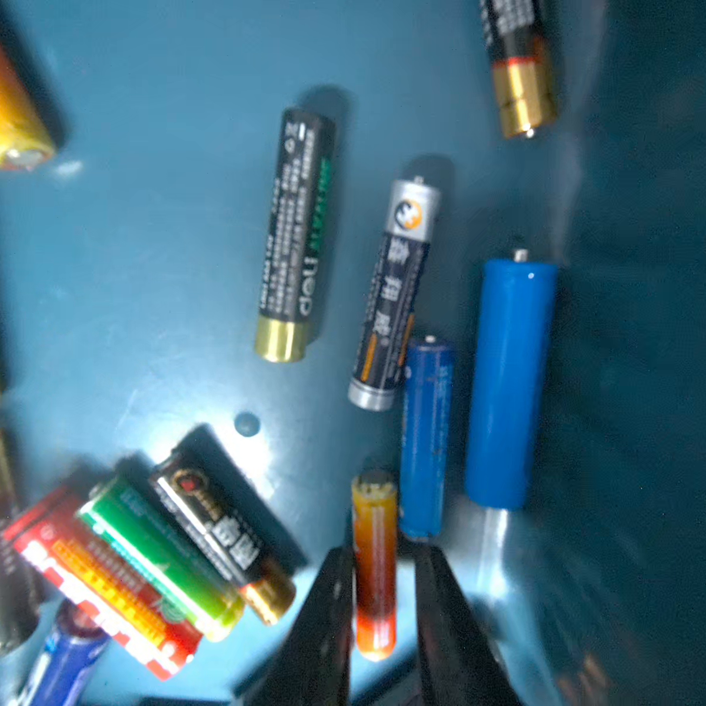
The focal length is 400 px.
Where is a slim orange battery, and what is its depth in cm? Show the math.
Location: (374, 604)
Opposite edges: (375, 468), (375, 661)
Size in the image = 661 - 468 = 193 px
Actual size ~ 4.4 cm
Distance from the camera = focal length * actual size / size in the image = 400 * 4.4 / 193 = 9.1 cm
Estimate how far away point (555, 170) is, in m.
0.08
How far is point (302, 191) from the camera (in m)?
0.07
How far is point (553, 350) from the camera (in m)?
0.09
